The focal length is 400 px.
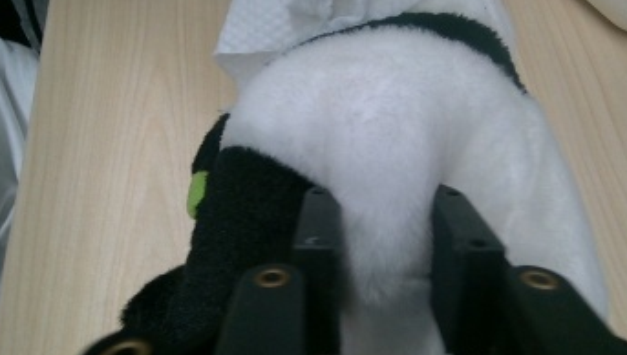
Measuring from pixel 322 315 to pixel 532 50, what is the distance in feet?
0.934

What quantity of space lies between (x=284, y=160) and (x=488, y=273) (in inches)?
2.17

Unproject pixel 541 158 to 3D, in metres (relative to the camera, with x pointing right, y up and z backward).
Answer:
(0.064, 0.005, -0.107)

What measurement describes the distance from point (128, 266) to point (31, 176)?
7.5 cm

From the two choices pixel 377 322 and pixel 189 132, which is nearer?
pixel 377 322

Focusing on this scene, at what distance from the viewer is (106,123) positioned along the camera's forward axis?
238mm

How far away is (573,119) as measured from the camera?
25.6 centimetres

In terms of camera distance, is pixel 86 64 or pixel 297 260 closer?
pixel 297 260

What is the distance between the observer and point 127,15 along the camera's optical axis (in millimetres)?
270

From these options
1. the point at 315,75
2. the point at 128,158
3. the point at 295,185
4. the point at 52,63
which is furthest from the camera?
the point at 52,63

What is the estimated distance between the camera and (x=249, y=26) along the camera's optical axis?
0.147m

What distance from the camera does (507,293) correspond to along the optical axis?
0.064 meters

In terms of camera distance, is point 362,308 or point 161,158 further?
point 161,158

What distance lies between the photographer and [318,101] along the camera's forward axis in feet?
0.350

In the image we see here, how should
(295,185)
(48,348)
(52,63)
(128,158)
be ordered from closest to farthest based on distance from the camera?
(295,185) → (48,348) → (128,158) → (52,63)

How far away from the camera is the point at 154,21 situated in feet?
0.884

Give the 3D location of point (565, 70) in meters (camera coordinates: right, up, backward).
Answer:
(0.181, 0.077, -0.272)

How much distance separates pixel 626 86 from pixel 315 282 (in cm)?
31.1

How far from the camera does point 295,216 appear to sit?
0.309ft

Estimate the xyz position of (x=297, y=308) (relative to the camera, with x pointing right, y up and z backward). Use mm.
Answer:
(-2, -20, -60)

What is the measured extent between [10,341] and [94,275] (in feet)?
0.140

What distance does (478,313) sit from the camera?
0.070 m
